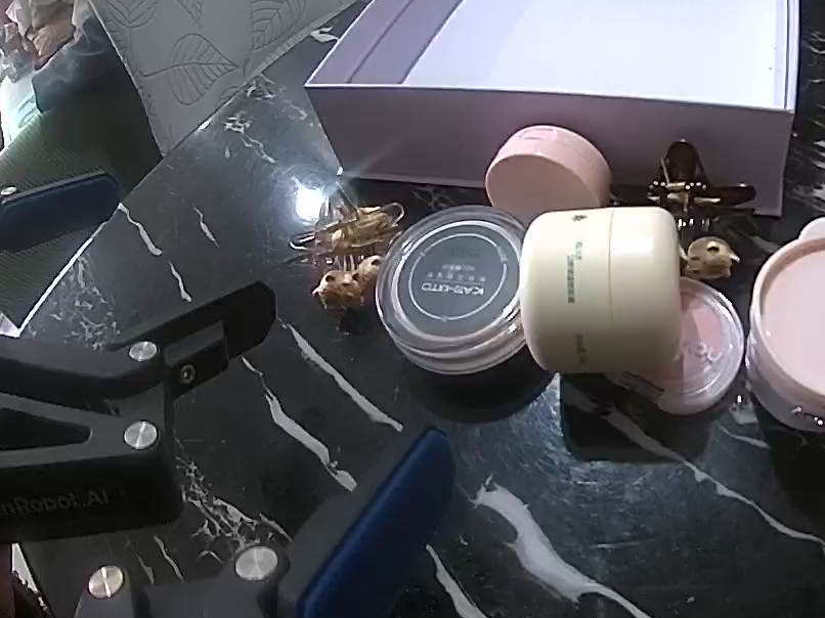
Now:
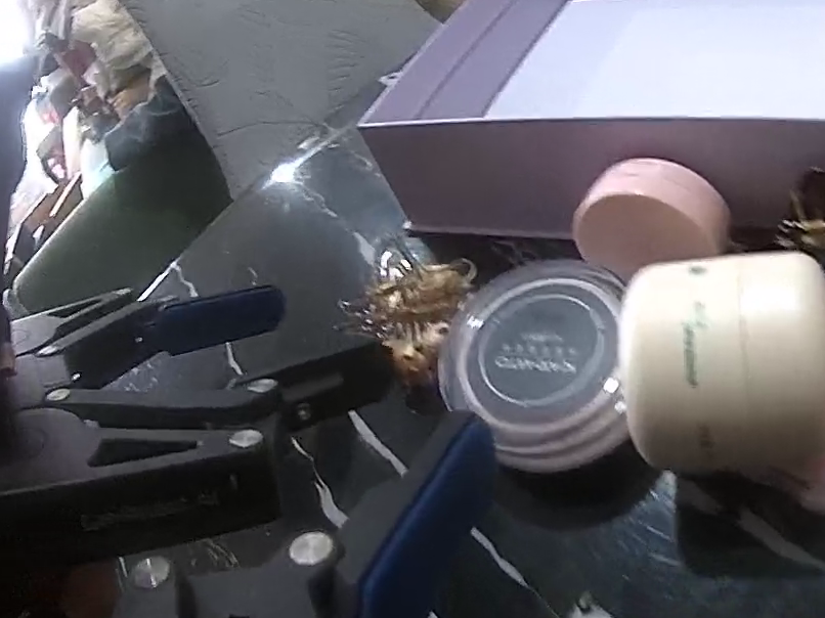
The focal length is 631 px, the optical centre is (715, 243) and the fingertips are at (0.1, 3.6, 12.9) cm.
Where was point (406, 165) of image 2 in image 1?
[343, 121]
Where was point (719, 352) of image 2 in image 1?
[592, 282]
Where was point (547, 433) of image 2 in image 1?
[460, 342]
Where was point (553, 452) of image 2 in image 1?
[465, 358]
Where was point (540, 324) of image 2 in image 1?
[457, 257]
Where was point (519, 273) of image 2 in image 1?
[439, 216]
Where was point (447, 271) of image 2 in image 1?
[379, 213]
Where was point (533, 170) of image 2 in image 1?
[451, 130]
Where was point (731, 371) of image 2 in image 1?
[600, 298]
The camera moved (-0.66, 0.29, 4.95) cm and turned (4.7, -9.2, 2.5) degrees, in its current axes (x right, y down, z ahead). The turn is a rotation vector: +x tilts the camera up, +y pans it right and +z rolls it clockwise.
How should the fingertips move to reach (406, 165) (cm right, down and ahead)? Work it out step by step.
Match in image 1: (343, 121)
Lens distortion: too large to triangulate
Depth by eye ~ 23.0 cm
Right of the camera ~ -12.4 cm
Down from the camera ~ -3.2 cm
From the fingertips = (right, down, depth) - fingertips = (-12.4, -3.2, 23.0) - (0.1, 3.6, 12.9) = (-12.5, -6.8, 10.1) cm
Between the fingers? no
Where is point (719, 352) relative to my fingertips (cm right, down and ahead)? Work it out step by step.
Match in image 1: (592, 282)
Lens distortion: too large to triangulate
Depth by eye ~ 13.1 cm
Right of the camera = (x - centre x) * depth / focal length = (719 - 715) * 13.1 / 631 = 0.1 cm
Down from the camera = (y - centre y) * depth / focal length = (352 - 243) * 13.1 / 631 = 2.3 cm
From the fingertips = (right, down, depth) - fingertips = (0.1, 2.3, 13.1) - (0.1, 3.6, 12.9) = (0.0, -1.3, 0.2) cm
Between the fingers? maybe
